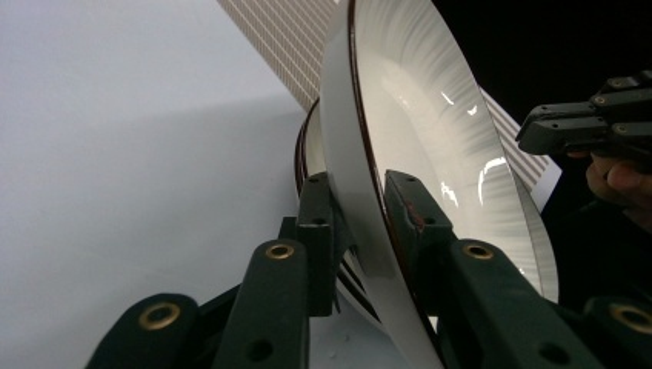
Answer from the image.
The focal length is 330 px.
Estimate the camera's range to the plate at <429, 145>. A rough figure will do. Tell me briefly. The camera sees the plate at <429, 145> at a depth of 19 cm.
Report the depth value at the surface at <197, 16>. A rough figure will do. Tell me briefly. From the lens, the surface at <197, 16> is about 24 cm away.
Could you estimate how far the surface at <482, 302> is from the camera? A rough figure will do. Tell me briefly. The surface at <482, 302> has a depth from the camera of 6 cm.
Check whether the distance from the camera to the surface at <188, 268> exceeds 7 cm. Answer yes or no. Yes.
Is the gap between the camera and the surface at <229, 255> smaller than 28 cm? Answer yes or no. Yes.
